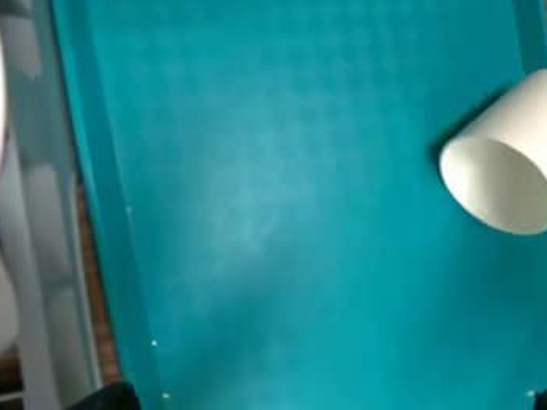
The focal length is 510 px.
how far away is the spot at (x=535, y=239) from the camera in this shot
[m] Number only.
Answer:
0.34
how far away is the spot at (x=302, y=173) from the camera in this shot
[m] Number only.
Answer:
0.31
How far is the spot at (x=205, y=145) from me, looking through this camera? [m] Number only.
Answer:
0.30
